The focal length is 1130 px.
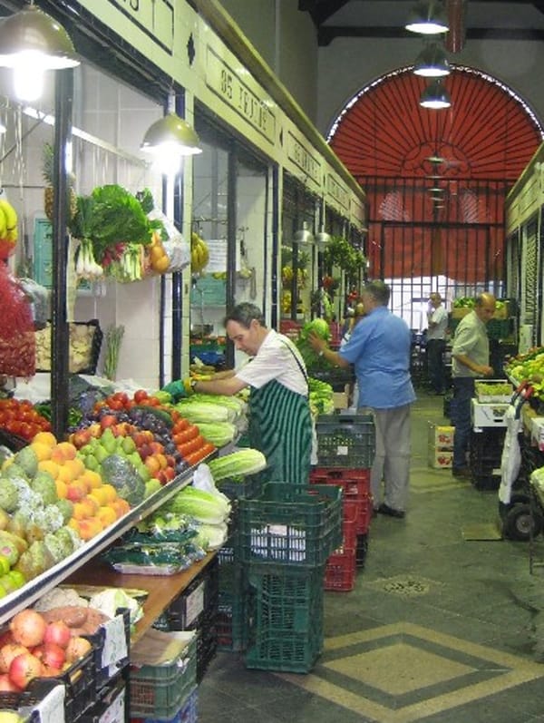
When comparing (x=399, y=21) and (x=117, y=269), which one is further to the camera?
(x=399, y=21)

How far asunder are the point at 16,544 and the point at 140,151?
409 cm

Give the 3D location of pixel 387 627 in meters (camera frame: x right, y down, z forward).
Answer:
(0.65, 1.50, 6.38)

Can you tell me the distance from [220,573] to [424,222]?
17.9m

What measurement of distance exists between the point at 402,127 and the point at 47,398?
60.0 feet

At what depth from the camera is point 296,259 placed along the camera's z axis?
1360 centimetres

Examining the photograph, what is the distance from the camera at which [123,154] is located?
663 centimetres

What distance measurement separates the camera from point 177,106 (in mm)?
6992

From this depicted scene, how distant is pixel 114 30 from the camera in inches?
219

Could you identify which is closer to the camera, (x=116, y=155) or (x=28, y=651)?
(x=28, y=651)

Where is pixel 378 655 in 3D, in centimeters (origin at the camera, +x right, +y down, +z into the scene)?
(56, 153, 589)

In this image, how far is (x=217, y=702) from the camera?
5.18 m

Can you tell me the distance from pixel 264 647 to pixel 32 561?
2456 mm

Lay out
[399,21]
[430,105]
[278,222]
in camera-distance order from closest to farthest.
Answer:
[278,222] < [430,105] < [399,21]

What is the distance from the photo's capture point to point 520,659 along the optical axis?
5840mm

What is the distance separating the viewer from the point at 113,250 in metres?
5.59

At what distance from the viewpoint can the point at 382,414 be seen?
369 inches

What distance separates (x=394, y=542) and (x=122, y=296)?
3056 mm

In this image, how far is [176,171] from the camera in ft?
23.1

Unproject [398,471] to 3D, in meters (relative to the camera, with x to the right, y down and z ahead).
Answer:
(1.07, 0.93, 9.55)

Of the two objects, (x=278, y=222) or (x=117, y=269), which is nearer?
(x=117, y=269)

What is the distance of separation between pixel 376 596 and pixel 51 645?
412 centimetres

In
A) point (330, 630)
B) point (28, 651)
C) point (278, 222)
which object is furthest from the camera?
point (278, 222)
